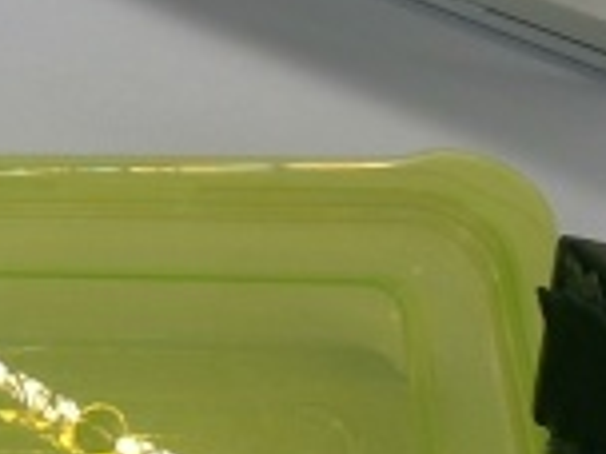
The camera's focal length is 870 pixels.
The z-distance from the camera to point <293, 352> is 0.20 meters.
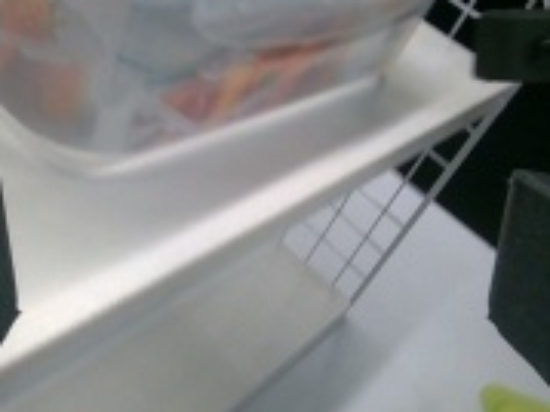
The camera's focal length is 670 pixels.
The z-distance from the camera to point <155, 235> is 0.17 meters.
